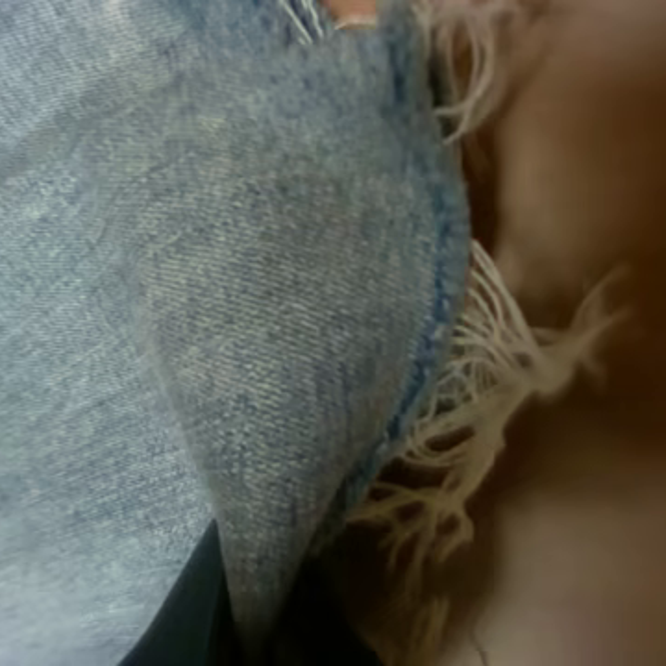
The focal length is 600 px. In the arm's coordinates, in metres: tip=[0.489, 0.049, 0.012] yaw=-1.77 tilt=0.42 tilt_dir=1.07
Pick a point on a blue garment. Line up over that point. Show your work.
Blue garment: at (65, 237)
Spot straight below the gripper: (276, 513)
Gap right in the image: about -0.055 m
Gap up in the image: about 0.043 m
Image right, in the arm's axes = (cos(yaw), sin(yaw)) = (cos(-1.77), sin(-1.77)) = (-0.198, -0.980)
Image up, in the arm's axes = (-sin(yaw), cos(yaw)) = (0.980, -0.198)
Move = gap right * image right + gap up * image up = -0.055 * (-0.198, -0.980) + 0.043 * (0.980, -0.198) = (0.053, 0.045) m
Target = tip + move = (0.489, 0.049) + (0.053, 0.045) = (0.542, 0.094) m
Length of the move = sqrt(0.053^2 + 0.045^2) = 0.070 m
Lined up before the move (within 0.02 m)? 0.070 >= 0.02, so no
